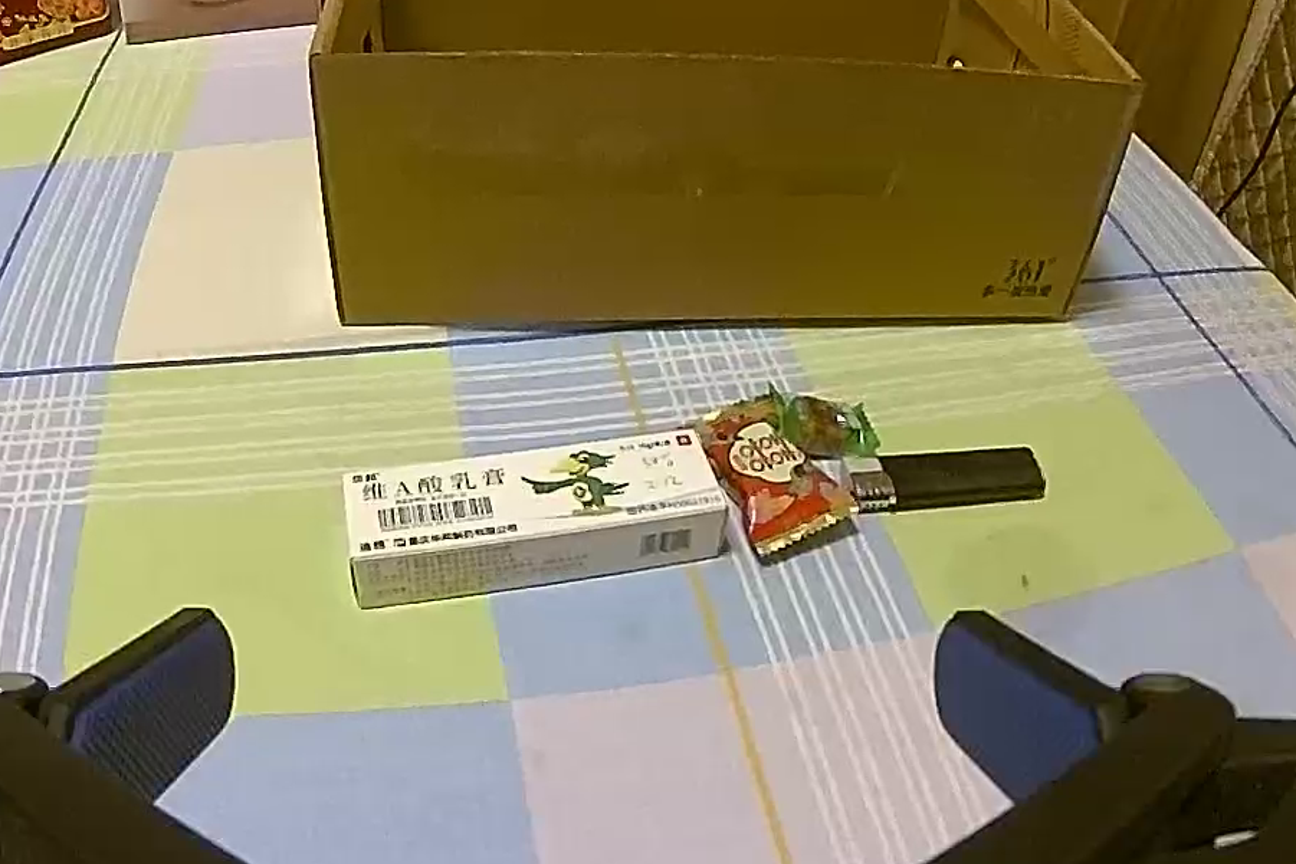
Would you mind estimating how wide the white carton at x=594, y=508 is? In inches, please.
Answer:
approximately 2 inches
How far is the cardboard box at x=578, y=98 from me, looking through this camera? In inches, please.
Answer:
approximately 15 inches
How long is the white carton at x=594, y=508? In inches, please.
Answer:
approximately 5 inches
